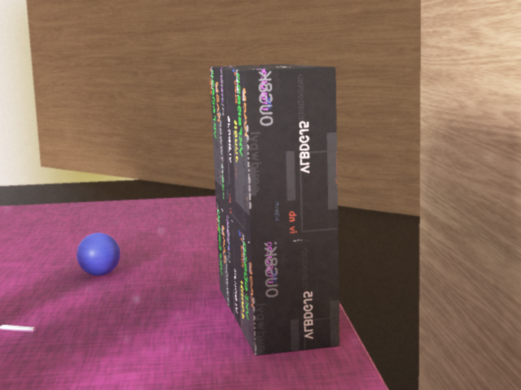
* **depth of the box at <278, 203>:** 503 mm
* **depth of the ball at <98, 254>:** 699 mm
* **depth of the surface at <319, 227>:** 512 mm
* **depth of the surface at <296, 251>:** 511 mm
* **depth of the surface at <165, 38>:** 4620 mm
